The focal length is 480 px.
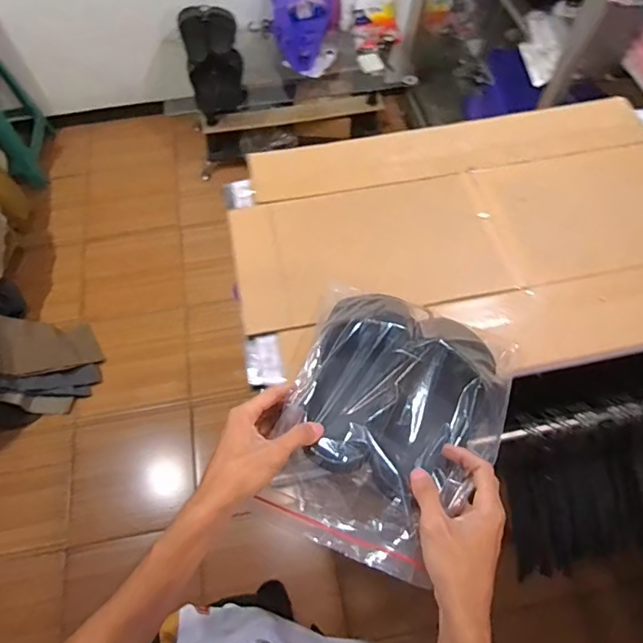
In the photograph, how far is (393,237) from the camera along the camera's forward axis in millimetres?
781

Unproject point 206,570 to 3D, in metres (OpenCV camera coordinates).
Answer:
(-0.339, 0.729, 1.414)

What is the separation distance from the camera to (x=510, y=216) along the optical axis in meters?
0.795

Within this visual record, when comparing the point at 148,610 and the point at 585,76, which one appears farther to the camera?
the point at 585,76

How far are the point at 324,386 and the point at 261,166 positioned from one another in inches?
19.22

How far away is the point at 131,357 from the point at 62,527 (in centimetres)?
57.4

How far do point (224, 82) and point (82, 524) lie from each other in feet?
5.266

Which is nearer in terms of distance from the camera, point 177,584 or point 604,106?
point 177,584

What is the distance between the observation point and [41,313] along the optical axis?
6.025 ft

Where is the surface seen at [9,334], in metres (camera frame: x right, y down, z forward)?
(-1.007, 0.043, 1.554)

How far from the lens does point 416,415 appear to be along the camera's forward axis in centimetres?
52.1

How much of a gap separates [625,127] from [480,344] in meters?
0.559

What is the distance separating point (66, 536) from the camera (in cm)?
146.2

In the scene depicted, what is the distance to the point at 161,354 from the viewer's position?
1.743 meters

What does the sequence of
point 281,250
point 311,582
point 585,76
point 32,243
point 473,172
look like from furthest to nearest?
point 32,243 > point 311,582 > point 585,76 > point 473,172 > point 281,250

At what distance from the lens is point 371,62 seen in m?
1.906

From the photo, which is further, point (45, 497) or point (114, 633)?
point (45, 497)

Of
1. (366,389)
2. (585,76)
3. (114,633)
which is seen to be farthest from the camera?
(585,76)

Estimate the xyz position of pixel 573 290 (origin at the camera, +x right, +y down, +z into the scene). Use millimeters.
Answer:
(376, -46, 718)

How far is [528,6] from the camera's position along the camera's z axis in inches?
56.30

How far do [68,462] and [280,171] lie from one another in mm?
1253

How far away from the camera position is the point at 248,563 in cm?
143.7

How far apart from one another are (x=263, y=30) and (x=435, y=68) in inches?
29.88
